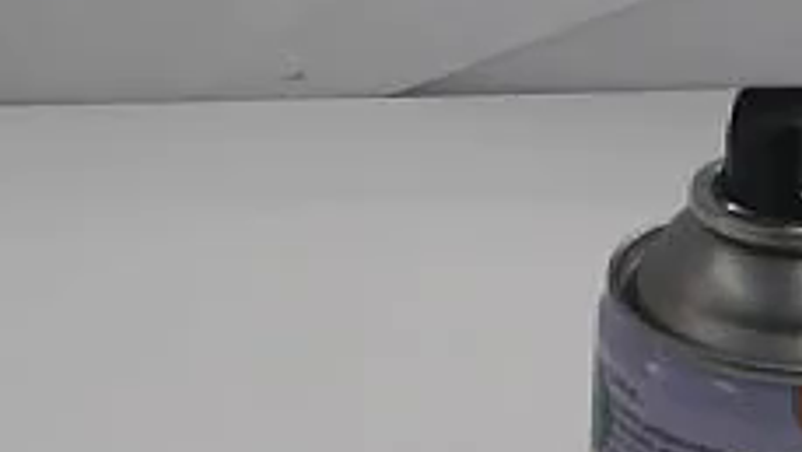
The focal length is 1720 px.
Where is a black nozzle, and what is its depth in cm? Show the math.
Pixel: (796, 138)
Endpoints: (794, 89), (794, 218)
Apparent size = 218 − 89 = 129 px
Physical size ≈ 2.0 cm
Distance from the camera = focal length × physical size / apparent size = 1720 × 2.0 / 129 = 26.7 cm
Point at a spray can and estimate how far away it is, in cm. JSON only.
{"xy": [772, 334], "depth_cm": 27.0}
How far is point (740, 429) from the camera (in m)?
0.272
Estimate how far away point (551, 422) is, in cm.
49.1
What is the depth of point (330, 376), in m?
0.514
